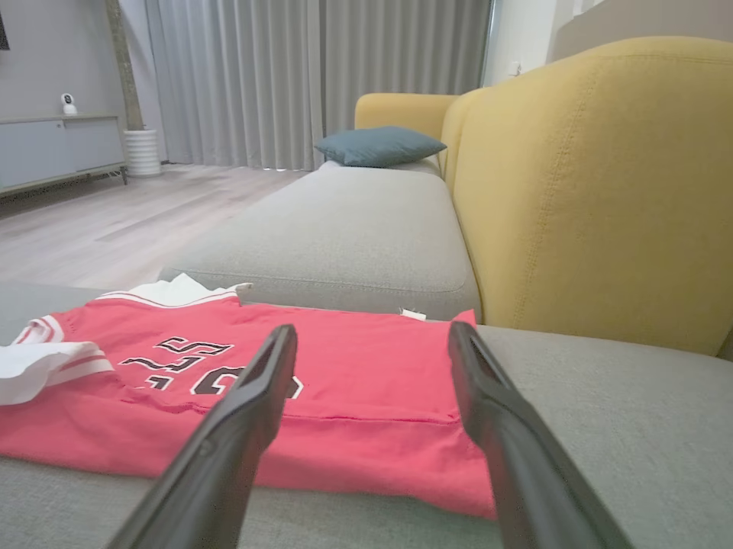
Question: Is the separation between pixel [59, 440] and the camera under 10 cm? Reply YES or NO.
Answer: NO.

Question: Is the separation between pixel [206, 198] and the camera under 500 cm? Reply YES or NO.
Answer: YES.

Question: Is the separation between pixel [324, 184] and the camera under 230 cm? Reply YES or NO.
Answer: YES.

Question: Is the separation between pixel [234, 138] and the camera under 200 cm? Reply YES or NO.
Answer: NO.

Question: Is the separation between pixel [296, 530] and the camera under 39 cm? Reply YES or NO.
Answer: YES.

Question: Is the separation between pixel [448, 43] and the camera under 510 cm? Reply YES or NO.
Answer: YES.

